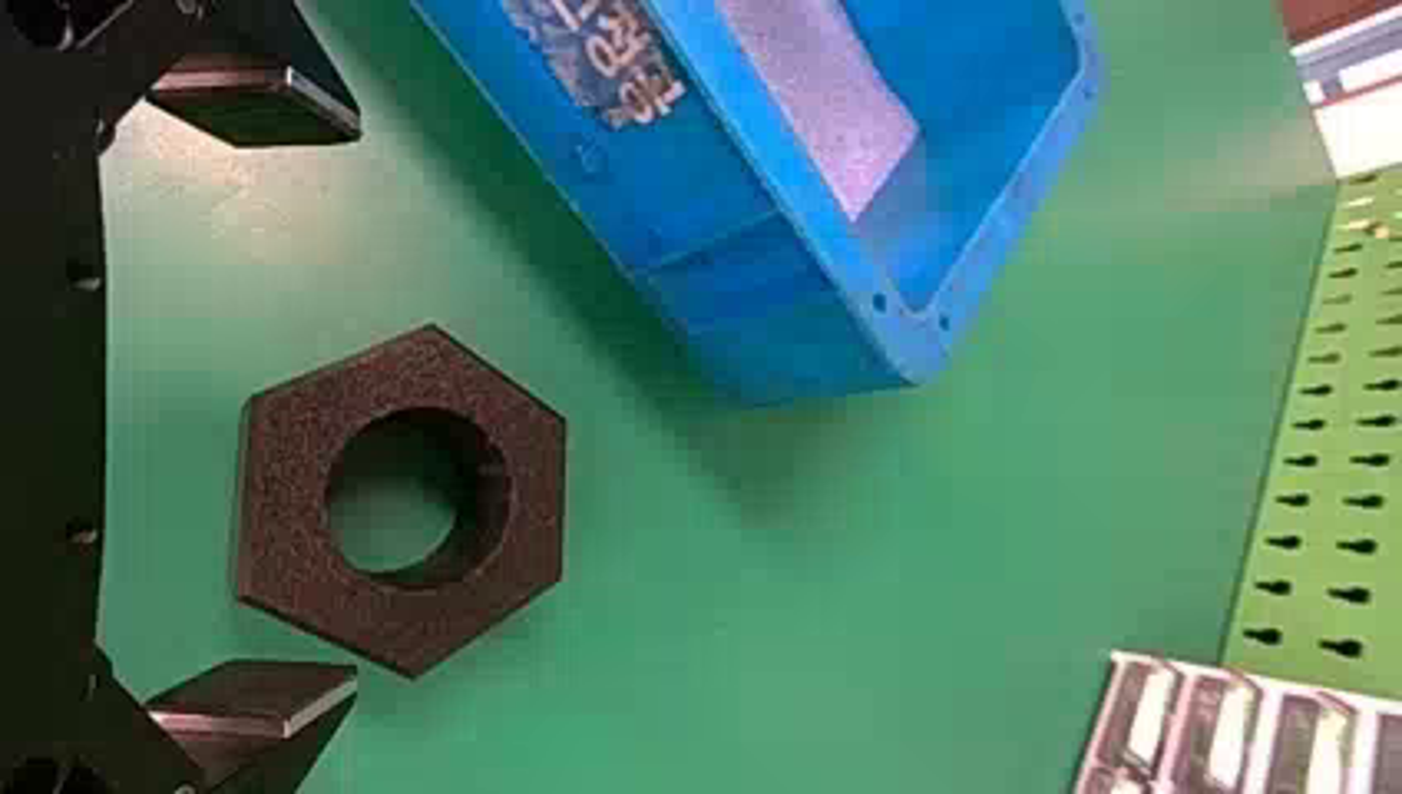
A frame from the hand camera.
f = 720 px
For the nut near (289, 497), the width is 8.4 centimeters.
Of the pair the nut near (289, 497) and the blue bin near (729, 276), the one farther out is the blue bin.
